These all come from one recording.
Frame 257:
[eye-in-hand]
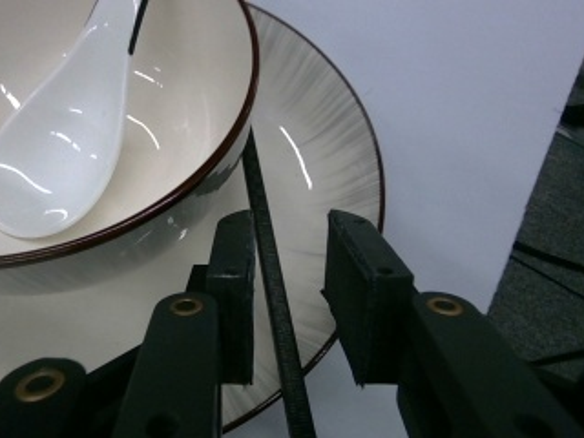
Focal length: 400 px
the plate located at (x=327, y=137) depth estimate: 6.2 inches
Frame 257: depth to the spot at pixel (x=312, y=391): 5.2 inches
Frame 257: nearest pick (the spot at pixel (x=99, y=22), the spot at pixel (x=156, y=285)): the spot at pixel (x=99, y=22)
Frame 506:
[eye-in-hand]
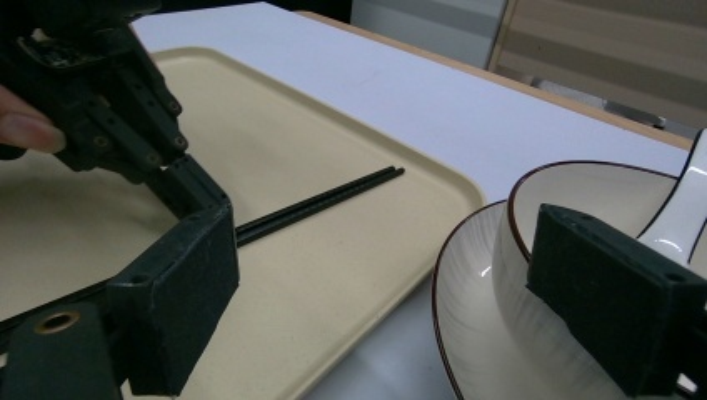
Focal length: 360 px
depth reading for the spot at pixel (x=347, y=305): 6.8 inches
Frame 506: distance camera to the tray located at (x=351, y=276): 7.3 inches
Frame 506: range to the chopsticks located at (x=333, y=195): 9.2 inches
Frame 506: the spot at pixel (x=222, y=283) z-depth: 3.4 inches
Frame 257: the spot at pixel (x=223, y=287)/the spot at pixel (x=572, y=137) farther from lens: the spot at pixel (x=572, y=137)
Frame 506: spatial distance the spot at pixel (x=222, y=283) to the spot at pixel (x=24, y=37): 5.8 inches
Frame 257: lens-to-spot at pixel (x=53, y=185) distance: 4.5 inches
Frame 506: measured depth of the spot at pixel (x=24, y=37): 5.8 inches
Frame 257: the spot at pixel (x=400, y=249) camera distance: 6.4 inches
